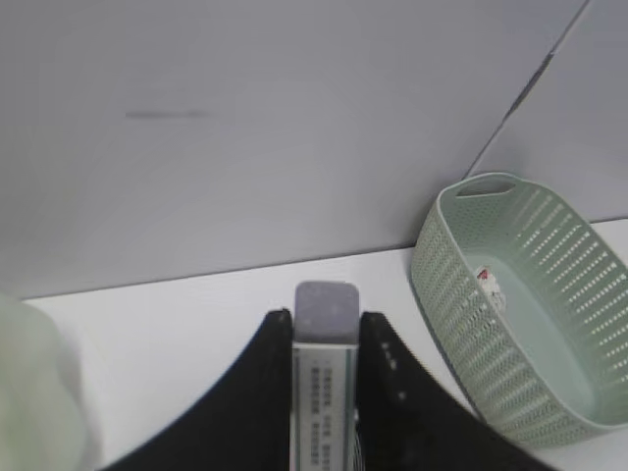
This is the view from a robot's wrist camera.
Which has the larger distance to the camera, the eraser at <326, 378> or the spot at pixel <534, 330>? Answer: spot at pixel <534, 330>
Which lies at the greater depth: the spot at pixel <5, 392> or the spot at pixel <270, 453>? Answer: spot at pixel <5, 392>
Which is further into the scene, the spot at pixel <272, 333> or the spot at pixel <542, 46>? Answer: spot at pixel <542, 46>
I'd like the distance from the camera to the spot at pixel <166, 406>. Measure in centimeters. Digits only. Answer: 35.0
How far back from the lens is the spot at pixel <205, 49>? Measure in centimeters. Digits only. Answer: 28.5
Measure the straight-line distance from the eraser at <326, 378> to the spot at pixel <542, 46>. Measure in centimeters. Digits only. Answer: 36.2
